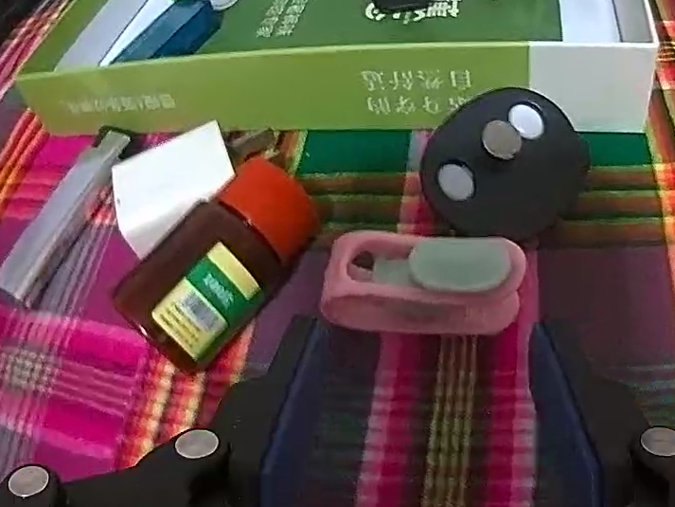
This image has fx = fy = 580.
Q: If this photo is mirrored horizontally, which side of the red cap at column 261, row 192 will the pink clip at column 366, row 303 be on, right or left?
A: Left
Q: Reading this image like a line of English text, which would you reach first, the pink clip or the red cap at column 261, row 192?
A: The red cap
